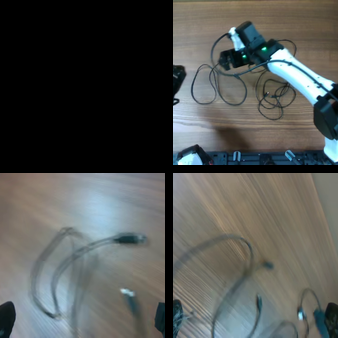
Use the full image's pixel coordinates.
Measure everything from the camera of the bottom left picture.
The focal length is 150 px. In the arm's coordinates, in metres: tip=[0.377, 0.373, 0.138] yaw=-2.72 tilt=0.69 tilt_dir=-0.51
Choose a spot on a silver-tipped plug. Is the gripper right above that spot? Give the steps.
Silver-tipped plug: pixel (128, 293)
Spot straight below the gripper: (129, 287)
Gap right in the picture ≈ -0.002 m
Gap up in the picture ≈ -0.008 m
Picture right, in the arm's axes = (cos(yaw), sin(yaw)) = (cos(-2.72), sin(-2.72)) = (-0.912, -0.409)
Picture up, in the arm's axes = (-sin(yaw), cos(yaw)) = (0.409, -0.912)
Move = gap right × picture right + gap up × picture up = -0.002 × (-0.912, -0.409) + (-0.008) × (0.409, -0.912) = (-0.001, 0.008) m
Target = tip + move = (0.377, 0.373) + (-0.001, 0.008) = (0.376, 0.381) m
Distance to move = √((-0.001)² + 0.008²) = 0.008 m
Lined up (within 0.02 m)? 0.008 < 0.02, so yes
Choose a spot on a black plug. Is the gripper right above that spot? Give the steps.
Black plug: pixel (130, 239)
Spot straight below the gripper: (129, 287)
Gap right in the picture ≈ 0.003 m
Gap up in the picture ≈ 0.074 m
Picture right, in the arm's axes = (cos(yaw), sin(yaw)) = (cos(-2.72), sin(-2.72)) = (-0.912, -0.409)
Picture up, in the arm's axes = (-sin(yaw), cos(yaw)) = (0.409, -0.912)
Move = gap right × picture right + gap up × picture up = 0.003 × (-0.912, -0.409) + 0.074 × (0.409, -0.912) = (0.028, -0.069) m
Target = tip + move = (0.377, 0.373) + (0.028, -0.069) = (0.405, 0.304) m
Distance to move = √(0.028² + (-0.069)²) = 0.074 m
Lined up (within 0.02 m)? 0.074 ≥ 0.02, so no
